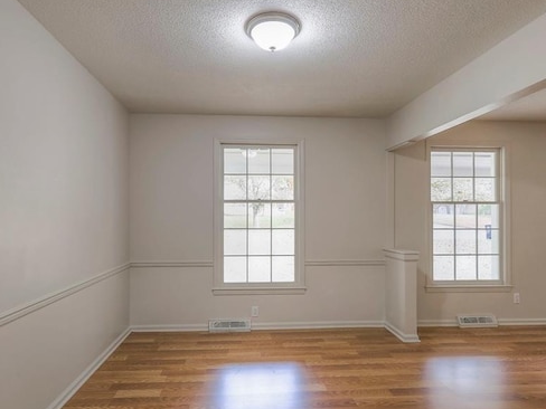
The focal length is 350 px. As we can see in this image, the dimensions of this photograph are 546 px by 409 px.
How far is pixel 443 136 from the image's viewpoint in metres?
4.50

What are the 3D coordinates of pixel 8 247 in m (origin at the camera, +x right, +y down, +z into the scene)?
(-1.43, 0.23, 1.84)

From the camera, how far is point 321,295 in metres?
4.33

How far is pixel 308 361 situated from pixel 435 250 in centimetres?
231

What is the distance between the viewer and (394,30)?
233cm

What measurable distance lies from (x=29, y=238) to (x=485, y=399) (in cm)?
330

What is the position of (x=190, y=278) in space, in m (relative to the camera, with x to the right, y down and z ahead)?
(-0.99, 0.89, 4.16)

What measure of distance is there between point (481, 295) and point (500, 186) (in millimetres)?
1402

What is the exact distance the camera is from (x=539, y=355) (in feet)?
11.4

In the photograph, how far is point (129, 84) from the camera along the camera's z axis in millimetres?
3240

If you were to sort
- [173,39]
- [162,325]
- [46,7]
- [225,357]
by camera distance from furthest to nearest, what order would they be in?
[162,325]
[225,357]
[173,39]
[46,7]

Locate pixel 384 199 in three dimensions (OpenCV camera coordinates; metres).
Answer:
(1.39, -0.06, 4.48)

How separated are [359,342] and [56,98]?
11.7ft

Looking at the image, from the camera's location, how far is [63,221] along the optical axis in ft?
8.09

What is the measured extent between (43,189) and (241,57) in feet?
5.44

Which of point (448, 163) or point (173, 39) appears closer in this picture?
point (173, 39)

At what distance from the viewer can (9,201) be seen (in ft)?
6.10

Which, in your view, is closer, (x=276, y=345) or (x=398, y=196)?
(x=276, y=345)

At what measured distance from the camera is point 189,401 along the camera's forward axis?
249cm

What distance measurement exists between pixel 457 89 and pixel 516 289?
2976 mm

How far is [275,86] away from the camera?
332 centimetres

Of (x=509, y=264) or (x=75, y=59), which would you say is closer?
(x=75, y=59)

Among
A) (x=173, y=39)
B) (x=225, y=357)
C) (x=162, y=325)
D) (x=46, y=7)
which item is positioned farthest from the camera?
(x=162, y=325)
